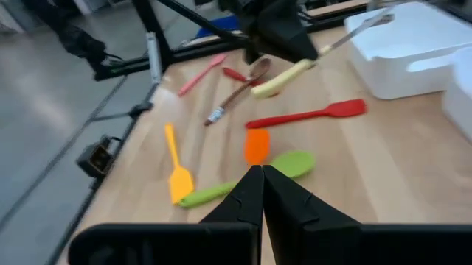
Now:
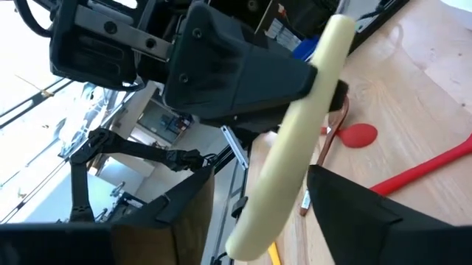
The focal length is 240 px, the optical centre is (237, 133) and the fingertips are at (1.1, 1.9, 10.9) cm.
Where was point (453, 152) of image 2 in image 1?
[314, 113]
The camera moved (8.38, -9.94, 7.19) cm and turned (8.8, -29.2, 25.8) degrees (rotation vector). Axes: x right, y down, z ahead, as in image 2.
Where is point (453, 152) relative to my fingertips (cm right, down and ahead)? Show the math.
Same point in image 1: (314, 113)
Lens distortion: small
Without the rotation = (314, 113) rotated by (-8.8, 29.2, -25.8) degrees = (469, 72)
Parallax in y = 72 - 152 = -80 px
Pixels from centre = 72 - 133 = -61 px
Depth = (focal length × move down - pixels from centre × move ahead) / parallax = (240 × (-9.94) - (-61) × 7.19) / (-80) = (-2385.6 - (-438.59)) / (-80) = -1947.01 / (-80) = 24.3 cm
Right of the camera ≈ 22.2 cm
Down from the camera ≈ 1.9 cm
From the fingertips = (right, down, depth) - fingertips = (22.2, 1.9, 24.3) - (1.1, 1.9, 10.9) = (21.1, 0.0, 13.4) cm
If I closed now, would that point be between the fingertips? no
